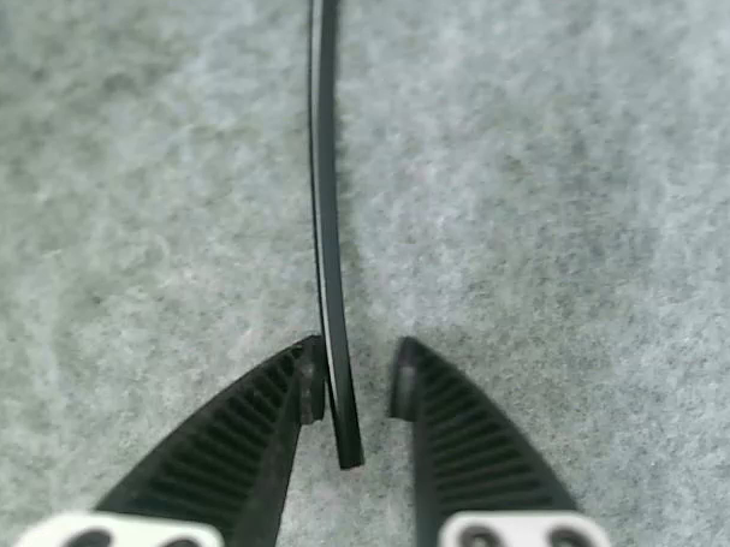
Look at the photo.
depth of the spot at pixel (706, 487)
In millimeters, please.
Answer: 186
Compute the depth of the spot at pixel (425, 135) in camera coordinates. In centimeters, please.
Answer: 13.7
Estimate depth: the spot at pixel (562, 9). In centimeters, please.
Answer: 13.8
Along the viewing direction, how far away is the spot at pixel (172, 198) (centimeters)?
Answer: 12.7
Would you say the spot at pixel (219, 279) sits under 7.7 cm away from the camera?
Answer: No.
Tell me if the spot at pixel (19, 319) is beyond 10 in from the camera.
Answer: No.
